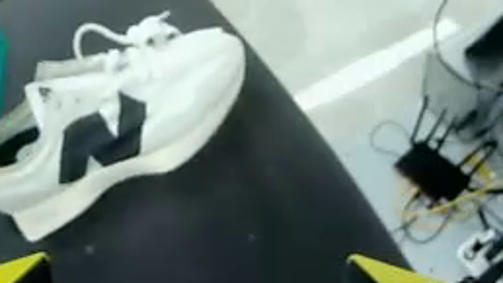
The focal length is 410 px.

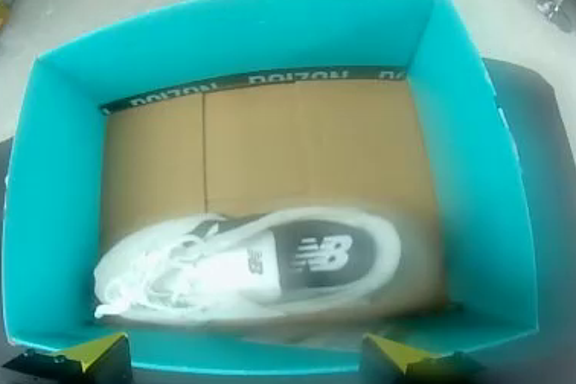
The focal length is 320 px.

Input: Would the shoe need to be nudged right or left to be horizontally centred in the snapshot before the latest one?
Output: right
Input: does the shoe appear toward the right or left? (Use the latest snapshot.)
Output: left
